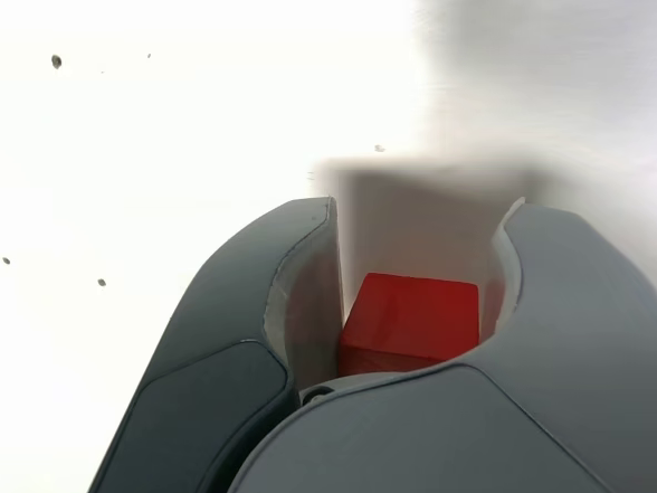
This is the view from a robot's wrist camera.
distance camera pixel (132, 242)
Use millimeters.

around 211 mm

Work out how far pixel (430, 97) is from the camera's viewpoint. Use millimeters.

around 150 mm

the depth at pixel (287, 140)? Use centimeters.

around 17.0 cm

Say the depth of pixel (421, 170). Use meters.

around 0.163 m

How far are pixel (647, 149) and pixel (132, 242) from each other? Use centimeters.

around 21.5 cm

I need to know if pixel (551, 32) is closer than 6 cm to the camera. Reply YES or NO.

NO

